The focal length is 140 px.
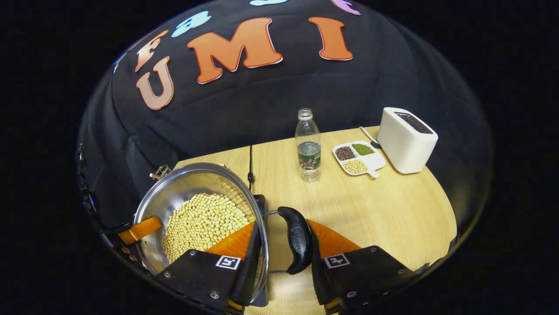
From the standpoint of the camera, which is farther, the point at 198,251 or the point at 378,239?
the point at 378,239

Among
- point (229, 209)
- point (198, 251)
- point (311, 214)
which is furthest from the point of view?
point (311, 214)

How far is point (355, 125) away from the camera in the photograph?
2.141ft

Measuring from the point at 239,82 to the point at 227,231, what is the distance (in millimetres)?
553

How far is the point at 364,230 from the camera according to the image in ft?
0.78

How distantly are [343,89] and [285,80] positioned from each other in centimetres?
27.3

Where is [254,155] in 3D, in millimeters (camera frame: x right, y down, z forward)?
(-98, -22, 537)

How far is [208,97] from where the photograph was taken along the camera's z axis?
1.561 ft

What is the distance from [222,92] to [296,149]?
0.41m

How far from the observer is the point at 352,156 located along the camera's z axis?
41.7cm

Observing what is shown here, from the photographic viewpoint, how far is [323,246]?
0.276 ft

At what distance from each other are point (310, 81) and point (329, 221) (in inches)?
22.47

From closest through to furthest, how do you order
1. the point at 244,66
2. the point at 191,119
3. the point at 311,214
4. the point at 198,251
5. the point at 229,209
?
the point at 198,251
the point at 229,209
the point at 311,214
the point at 244,66
the point at 191,119

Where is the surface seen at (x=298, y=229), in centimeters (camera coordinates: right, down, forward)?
(1.6, 7.0, 11.1)

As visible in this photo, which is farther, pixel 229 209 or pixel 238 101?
pixel 238 101

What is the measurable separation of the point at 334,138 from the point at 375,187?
294 mm

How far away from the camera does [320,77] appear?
0.47 m

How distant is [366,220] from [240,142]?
25.05 inches

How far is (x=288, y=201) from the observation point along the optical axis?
13.97 inches

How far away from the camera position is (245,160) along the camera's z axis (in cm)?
52.4

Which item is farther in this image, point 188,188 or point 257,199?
point 257,199

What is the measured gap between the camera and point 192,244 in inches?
6.13

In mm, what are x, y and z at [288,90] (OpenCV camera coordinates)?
(33, -328, 508)
